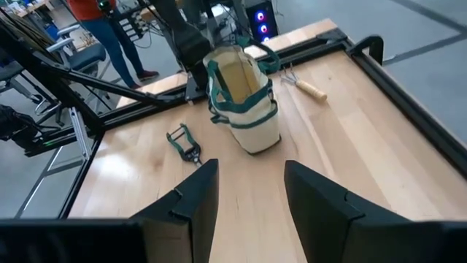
Depth reading at the bag at (244,108)? 36.2 centimeters
How far does the wooden handle at (319,96) sit to either side of the jaws? 16.9 centimeters right
I'd like the distance from the camera to the wooden handle at (319,96). 48.8 centimeters
